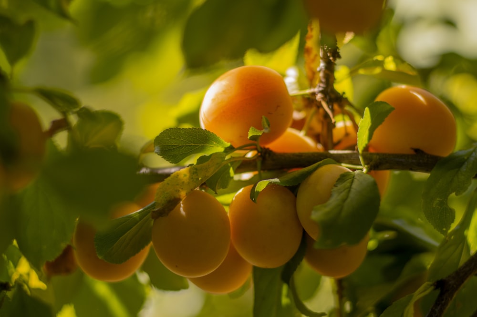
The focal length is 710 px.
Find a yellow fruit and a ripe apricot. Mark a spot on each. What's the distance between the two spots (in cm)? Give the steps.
Yellow fruit: pixel (193, 236), depth ~ 28.2 cm
Ripe apricot: pixel (247, 105), depth ~ 30.5 cm
Gap in the image plane ~ 5.8 cm
Depth gap = 30.5 - 28.2 = 2.3 cm
Distance = sqrt(gap in the image plane**2 + depth gap**2) = sqrt(5.8**2 + 2.3**2) = 6.2 cm
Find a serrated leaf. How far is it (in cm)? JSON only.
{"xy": [288, 178], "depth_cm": 28.3}
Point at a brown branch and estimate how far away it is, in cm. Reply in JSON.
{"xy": [316, 157], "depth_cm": 30.4}
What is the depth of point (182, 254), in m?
0.282
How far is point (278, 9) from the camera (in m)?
0.215
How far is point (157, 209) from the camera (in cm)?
28.1
